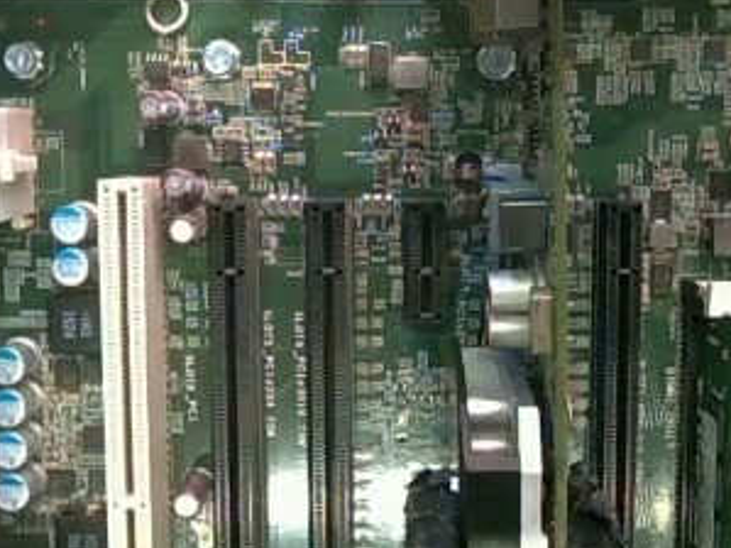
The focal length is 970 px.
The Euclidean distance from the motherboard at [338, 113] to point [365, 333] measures 48mm.
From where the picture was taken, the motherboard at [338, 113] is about 206mm away.
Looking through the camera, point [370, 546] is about 217mm away.
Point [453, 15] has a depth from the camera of 201mm.
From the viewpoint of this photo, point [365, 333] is 211mm away.
